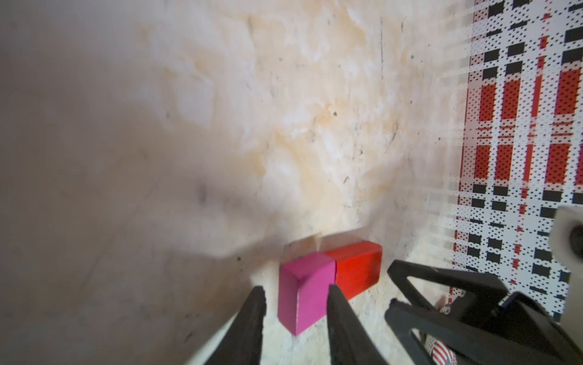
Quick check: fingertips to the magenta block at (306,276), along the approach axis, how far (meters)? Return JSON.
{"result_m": 0.010}
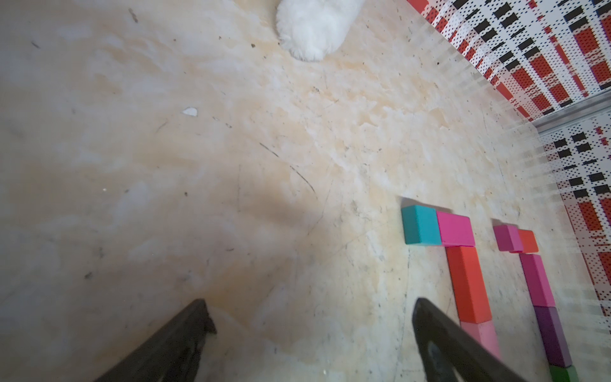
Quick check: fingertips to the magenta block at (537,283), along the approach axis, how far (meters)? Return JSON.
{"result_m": 0.134}
